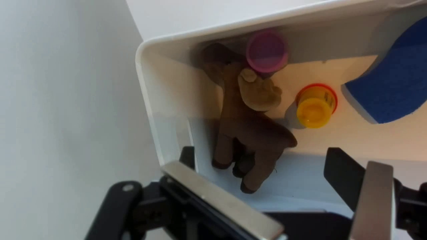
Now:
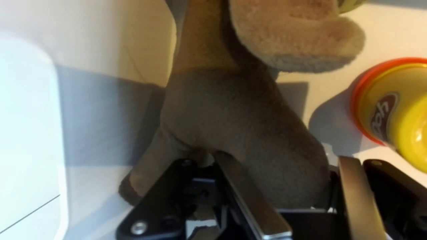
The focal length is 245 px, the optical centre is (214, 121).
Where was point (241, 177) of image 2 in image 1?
on the gripper
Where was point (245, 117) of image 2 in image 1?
[246, 118]
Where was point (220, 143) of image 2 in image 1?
[240, 129]
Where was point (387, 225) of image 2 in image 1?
on the gripper
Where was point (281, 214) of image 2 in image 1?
on the gripper
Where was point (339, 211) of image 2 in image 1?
on the gripper
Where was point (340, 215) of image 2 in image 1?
on the gripper
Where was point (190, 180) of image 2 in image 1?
on the gripper
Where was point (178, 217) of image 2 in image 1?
on the gripper
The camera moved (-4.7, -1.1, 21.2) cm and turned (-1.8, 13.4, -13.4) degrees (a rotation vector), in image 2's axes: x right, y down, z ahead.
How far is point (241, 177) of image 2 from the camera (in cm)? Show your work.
In image 1: it moves with the camera, so can't triangulate
Depth by eye ≈ 10.4 cm
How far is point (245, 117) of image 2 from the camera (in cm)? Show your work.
In image 1: (246, 118)
Lens distortion: small
Corrected for the turn = (246, 118) rotated by (1.8, -13.4, 13.4) degrees = (190, 111)
Parallax in x = 190 − 245 = -55 px
Pixels from centre = 190 − 214 = -24 px
Depth = (focal length × move right − pixels from centre × move ahead) / parallax = (245 × (-4.7) − (-24) × 21.2) / (-55) = (-1151.5 − (-508.8)) / (-55) = -642.7 / (-55) = 11.7 cm
